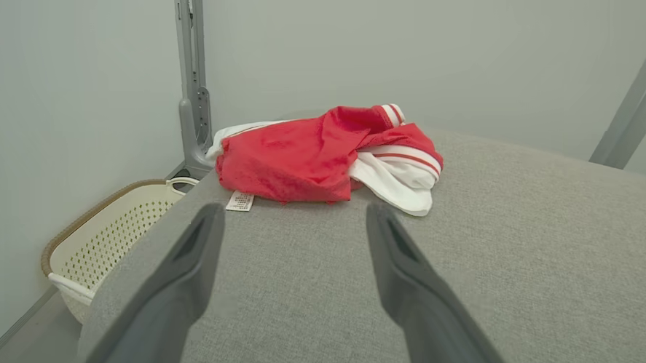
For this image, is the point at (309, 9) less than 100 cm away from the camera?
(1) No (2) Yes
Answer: (2)
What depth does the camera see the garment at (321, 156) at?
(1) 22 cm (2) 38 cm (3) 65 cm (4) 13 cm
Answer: (2)
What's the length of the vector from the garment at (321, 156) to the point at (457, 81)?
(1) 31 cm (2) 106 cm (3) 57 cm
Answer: (3)
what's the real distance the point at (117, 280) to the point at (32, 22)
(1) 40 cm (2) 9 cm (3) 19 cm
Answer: (1)
